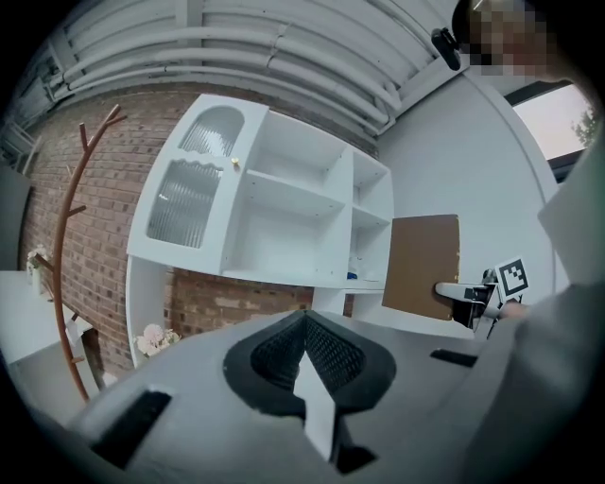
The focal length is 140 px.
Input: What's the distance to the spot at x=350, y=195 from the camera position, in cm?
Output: around 55.1 centimetres
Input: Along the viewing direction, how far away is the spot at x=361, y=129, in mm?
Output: around 1165 millimetres
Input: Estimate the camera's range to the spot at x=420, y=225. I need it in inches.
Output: around 10.9 inches
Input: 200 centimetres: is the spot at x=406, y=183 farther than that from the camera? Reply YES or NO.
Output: NO
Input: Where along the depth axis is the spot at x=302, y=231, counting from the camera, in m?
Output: around 0.711 metres
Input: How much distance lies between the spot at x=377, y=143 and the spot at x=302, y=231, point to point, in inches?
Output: around 52.9 inches
